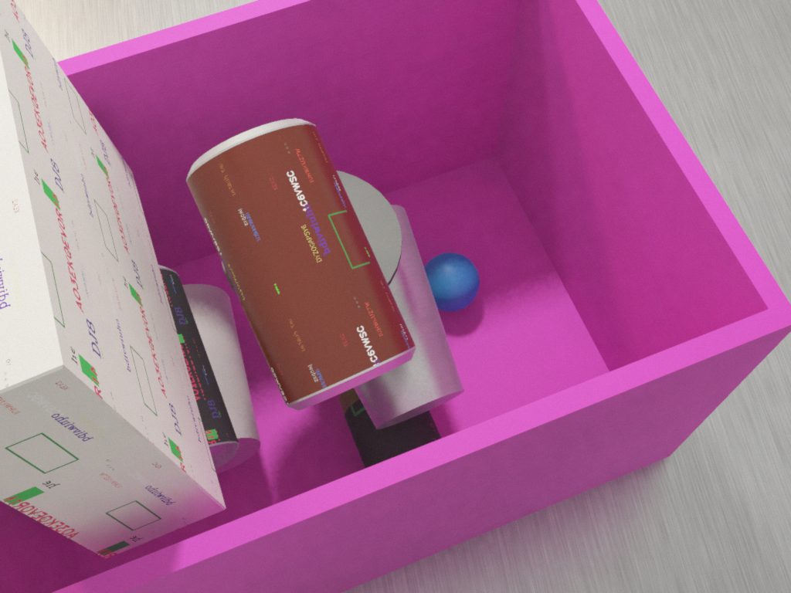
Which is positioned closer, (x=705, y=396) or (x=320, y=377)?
(x=320, y=377)

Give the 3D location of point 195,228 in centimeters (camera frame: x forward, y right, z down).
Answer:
(63.6, -13.4, -4.5)

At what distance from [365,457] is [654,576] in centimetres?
19.2

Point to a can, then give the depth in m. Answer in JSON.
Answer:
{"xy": [299, 262], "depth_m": 0.411}

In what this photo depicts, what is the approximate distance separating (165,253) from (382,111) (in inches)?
7.04

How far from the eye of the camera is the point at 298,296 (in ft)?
1.349

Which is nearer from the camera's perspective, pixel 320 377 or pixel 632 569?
pixel 320 377

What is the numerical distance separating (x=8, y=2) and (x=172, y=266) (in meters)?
0.284

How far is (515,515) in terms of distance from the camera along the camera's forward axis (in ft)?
1.899

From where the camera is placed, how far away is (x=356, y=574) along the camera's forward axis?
54.0 centimetres

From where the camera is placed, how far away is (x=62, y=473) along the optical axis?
1.118 ft

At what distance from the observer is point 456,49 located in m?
0.575

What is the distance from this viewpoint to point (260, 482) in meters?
0.604

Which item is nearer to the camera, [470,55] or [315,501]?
[315,501]

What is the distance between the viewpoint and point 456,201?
0.691m

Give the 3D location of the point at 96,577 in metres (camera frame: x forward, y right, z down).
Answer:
(0.369, -0.116, 0.109)

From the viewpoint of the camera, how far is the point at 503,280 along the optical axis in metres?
0.664

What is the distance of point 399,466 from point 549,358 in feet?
0.896
